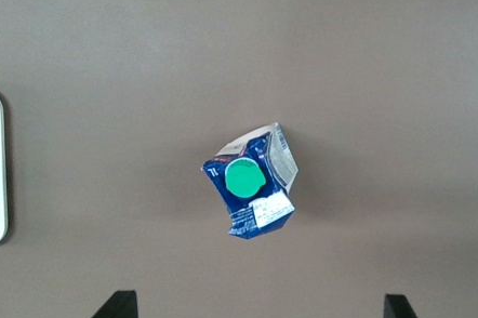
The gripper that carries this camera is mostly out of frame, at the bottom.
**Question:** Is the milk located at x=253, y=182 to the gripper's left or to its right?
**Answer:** Left.

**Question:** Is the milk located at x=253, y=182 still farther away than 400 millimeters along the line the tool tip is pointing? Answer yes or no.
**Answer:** No.

